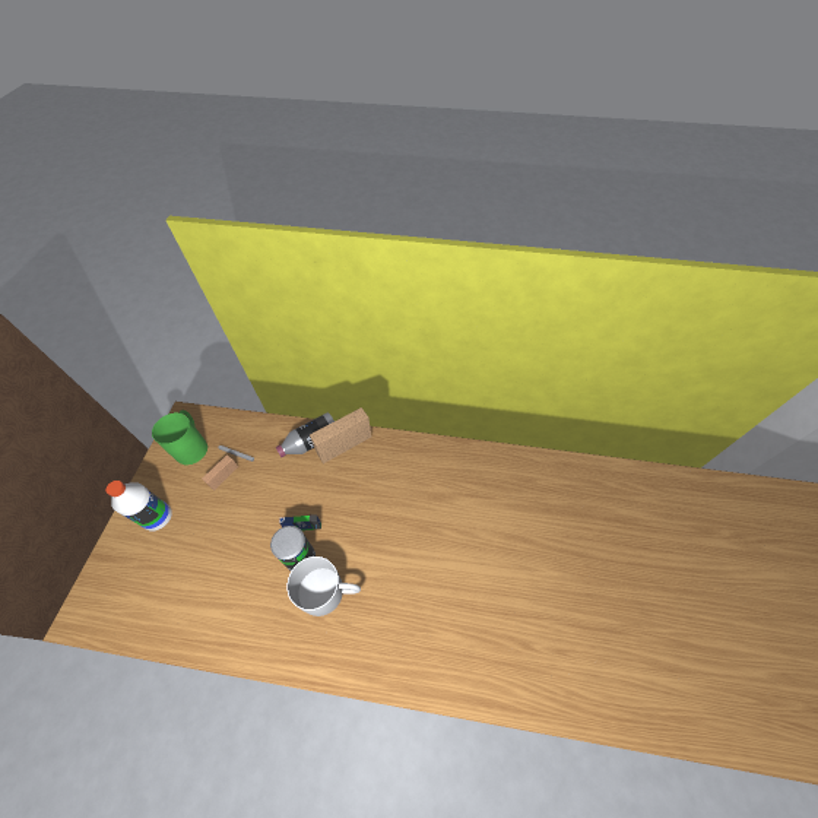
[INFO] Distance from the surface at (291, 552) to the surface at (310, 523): 0.115 meters
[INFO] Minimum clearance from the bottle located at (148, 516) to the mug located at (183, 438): 0.099 meters
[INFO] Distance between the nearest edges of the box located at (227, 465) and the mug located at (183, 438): 0.072 meters
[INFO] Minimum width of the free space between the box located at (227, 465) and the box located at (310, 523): 0.203 meters
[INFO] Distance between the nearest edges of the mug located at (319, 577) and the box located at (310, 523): 0.084 meters
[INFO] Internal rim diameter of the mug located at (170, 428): 0.081 meters
